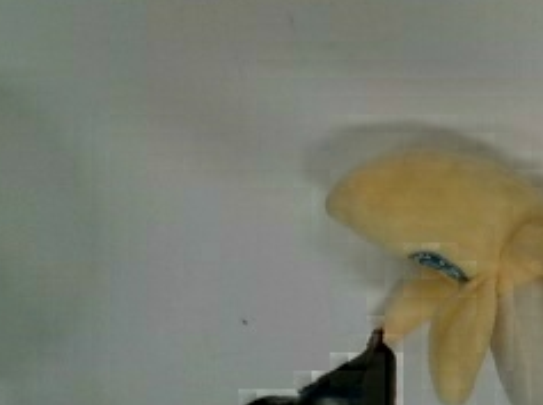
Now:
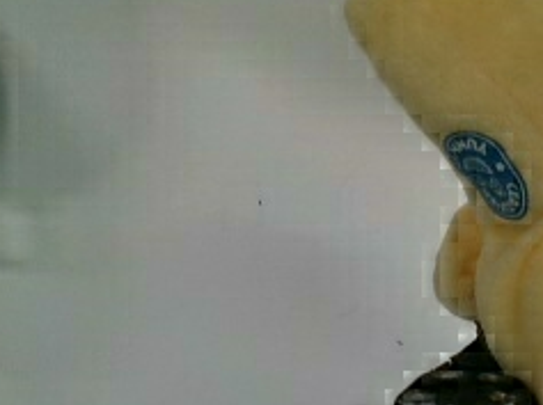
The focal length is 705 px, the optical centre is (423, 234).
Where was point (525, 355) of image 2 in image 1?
moved
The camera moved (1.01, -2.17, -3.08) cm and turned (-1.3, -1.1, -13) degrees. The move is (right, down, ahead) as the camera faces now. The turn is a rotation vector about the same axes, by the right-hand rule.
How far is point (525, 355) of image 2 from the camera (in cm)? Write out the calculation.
Same point in image 1: it moved, so can't triangulate
Depth by eye ≈ 13.6 cm
